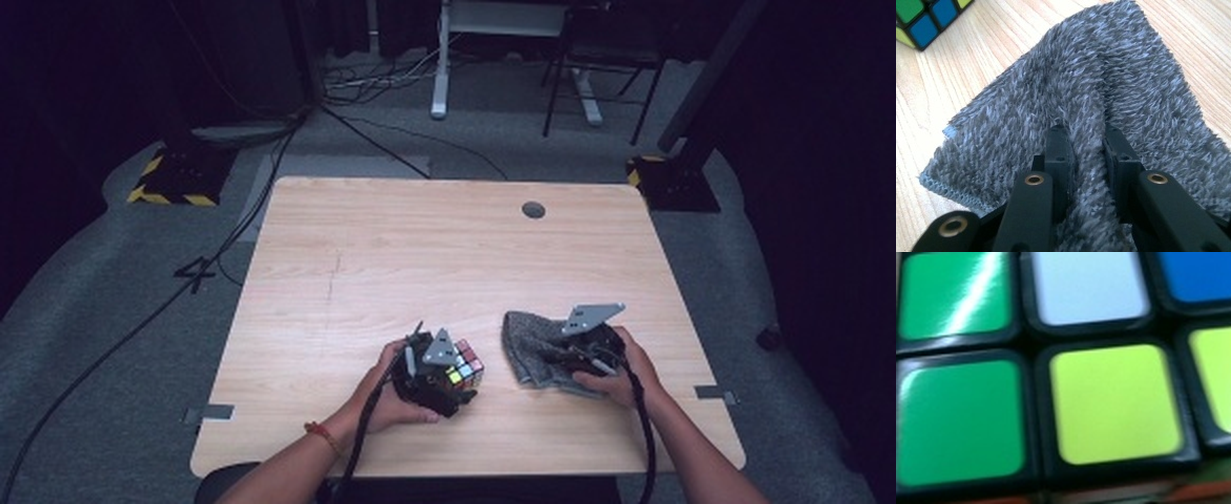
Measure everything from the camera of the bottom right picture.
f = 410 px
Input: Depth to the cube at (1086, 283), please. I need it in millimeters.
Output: ~67 mm
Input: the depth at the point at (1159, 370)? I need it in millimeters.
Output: ~61 mm
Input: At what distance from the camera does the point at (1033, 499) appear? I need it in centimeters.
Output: ~6.1 cm
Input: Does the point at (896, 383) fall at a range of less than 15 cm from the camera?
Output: Yep
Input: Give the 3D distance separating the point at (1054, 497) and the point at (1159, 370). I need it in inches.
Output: ~1.0 in
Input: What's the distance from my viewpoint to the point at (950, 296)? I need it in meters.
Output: ~0.067 m
